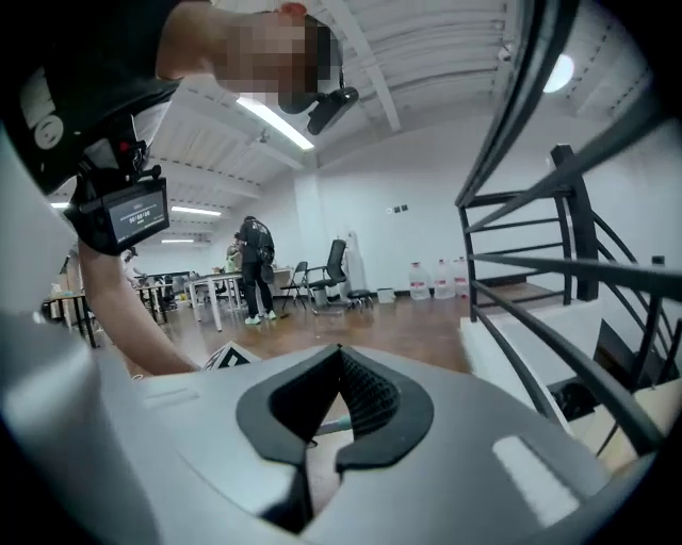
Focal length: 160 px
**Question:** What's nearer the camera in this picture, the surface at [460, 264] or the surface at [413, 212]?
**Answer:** The surface at [460, 264].

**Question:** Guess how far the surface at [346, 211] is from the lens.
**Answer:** 2.73 m.

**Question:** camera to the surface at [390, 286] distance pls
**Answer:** 2.55 m.

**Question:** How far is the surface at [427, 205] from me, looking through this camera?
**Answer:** 2.13 m.

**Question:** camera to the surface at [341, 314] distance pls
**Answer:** 2.03 m.

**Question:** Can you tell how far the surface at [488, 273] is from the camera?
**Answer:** 1.83 m.

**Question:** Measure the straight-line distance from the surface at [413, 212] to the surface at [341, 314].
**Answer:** 1.81 m.

